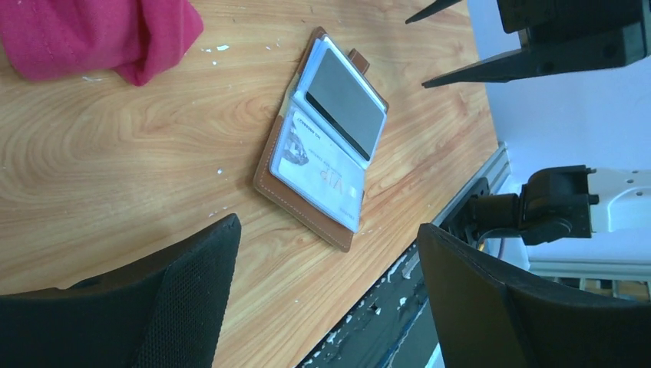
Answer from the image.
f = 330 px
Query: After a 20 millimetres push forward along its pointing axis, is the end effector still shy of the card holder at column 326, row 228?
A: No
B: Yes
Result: B
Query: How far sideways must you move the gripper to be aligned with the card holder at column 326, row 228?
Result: 4 millimetres to the left
